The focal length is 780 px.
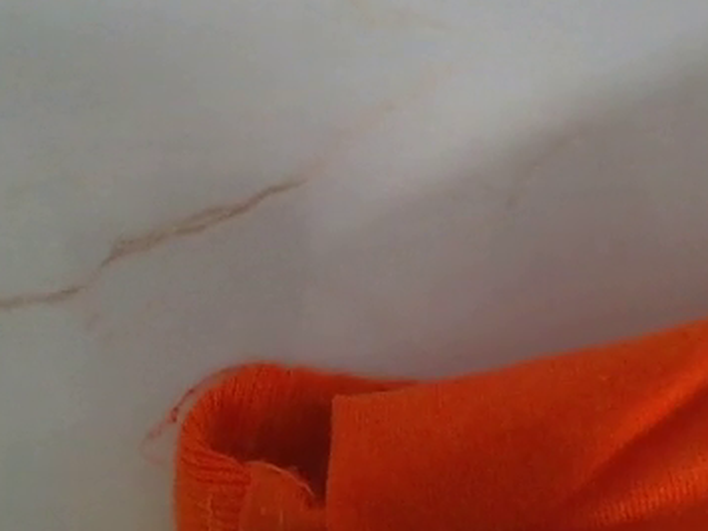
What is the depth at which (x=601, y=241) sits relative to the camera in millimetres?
108

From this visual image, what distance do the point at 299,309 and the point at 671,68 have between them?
0.062 metres

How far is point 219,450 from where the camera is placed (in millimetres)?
87

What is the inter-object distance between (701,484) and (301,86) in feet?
0.216

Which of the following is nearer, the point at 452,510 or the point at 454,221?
the point at 452,510

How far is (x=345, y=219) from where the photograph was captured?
100 millimetres

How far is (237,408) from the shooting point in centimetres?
8.9

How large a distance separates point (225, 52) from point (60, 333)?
4.0cm

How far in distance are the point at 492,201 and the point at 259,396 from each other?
40 millimetres

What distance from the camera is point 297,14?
9.9 centimetres

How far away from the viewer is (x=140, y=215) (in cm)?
9.5

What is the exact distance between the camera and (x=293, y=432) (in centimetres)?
9.1

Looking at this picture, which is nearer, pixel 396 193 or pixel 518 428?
pixel 518 428

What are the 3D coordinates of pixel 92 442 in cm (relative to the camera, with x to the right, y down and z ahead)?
(-3.2, 2.2, 9.4)

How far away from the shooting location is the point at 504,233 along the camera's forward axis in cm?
10.5

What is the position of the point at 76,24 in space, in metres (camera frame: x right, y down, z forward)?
(-0.033, -0.028, 0.094)

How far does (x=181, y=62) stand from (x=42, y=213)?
0.025 m

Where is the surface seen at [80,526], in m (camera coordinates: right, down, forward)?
(-0.033, 0.032, 0.094)

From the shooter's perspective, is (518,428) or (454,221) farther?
(454,221)

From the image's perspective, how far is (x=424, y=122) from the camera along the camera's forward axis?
102 mm

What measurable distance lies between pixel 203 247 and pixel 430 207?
3.0 centimetres
